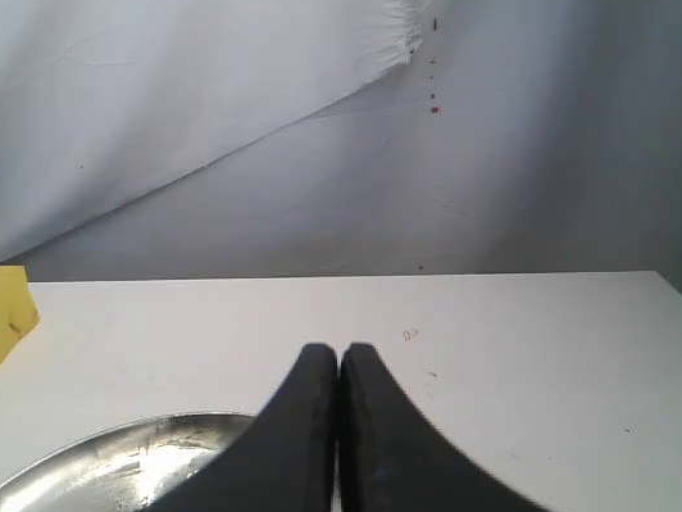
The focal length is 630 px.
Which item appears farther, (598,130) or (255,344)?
(598,130)

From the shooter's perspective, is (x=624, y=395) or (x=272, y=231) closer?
(x=624, y=395)

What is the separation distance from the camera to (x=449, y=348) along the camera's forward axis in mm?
574

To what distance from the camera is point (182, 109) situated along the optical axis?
89.6cm

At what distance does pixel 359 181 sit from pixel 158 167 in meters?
0.299

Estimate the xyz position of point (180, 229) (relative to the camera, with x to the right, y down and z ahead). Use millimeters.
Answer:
(-249, -42, 974)

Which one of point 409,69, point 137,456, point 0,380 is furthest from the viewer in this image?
point 409,69

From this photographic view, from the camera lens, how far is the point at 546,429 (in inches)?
18.40

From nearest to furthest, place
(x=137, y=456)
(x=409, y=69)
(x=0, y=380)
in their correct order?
(x=137, y=456)
(x=0, y=380)
(x=409, y=69)

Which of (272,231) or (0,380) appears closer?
(0,380)

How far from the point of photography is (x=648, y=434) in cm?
46.1

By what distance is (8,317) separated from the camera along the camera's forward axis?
0.584 m

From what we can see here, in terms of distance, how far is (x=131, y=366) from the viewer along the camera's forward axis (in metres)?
0.558

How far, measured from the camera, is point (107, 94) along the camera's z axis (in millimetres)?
883

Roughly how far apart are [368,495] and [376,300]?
1.951ft

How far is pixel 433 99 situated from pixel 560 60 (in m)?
0.172

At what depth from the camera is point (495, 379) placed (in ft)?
1.731

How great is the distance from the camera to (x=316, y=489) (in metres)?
0.081

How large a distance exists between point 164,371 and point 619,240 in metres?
0.700

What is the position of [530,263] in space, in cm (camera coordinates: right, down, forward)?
(28.8, 1.2, 97.1)

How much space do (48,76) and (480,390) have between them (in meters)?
0.723

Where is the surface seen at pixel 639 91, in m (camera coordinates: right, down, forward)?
(0.399, -0.220, 0.859)

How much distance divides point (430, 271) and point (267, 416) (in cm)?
91.0
